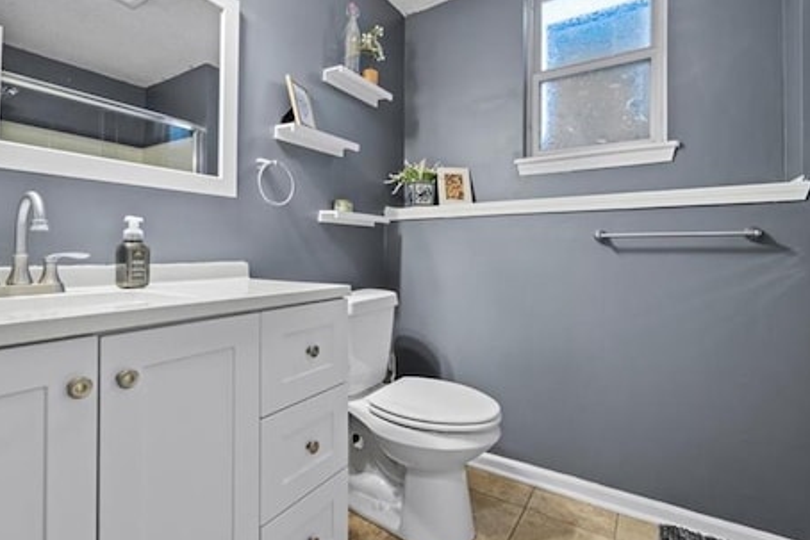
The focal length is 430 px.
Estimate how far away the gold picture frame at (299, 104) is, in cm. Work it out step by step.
Edge pixels: (290, 74), (300, 125)
Physical span: about 20.2 cm
Apparent span = sqrt((300 - 290)^2 + (125 - 74)^2) = 52 px
Distance from the camera = focal length * physical span / apparent span = 430 * 20.2 / 52 = 167.0 cm
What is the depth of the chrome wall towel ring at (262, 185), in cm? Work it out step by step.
Edge pixels: (275, 159), (275, 207)
Physical span: about 18.2 cm
Apparent span = 207 - 159 = 48 px
Distance from the camera = focal length * physical span / apparent span = 430 * 18.2 / 48 = 163.0 cm
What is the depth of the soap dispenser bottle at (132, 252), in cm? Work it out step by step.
Edge pixels: (132, 215), (132, 289)
Physical span: about 19.0 cm
Apparent span = 289 - 215 = 74 px
Distance from the camera = focal length * physical span / apparent span = 430 * 19.0 / 74 = 110.4 cm
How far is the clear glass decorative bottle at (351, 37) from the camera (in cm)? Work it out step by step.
Edge pixels: (353, 2), (350, 70)
Physical span: about 30.5 cm
Apparent span = sqrt((353 - 350)^2 + (70 - 2)^2) = 68 px
Distance from the camera = focal length * physical span / apparent span = 430 * 30.5 / 68 = 192.9 cm
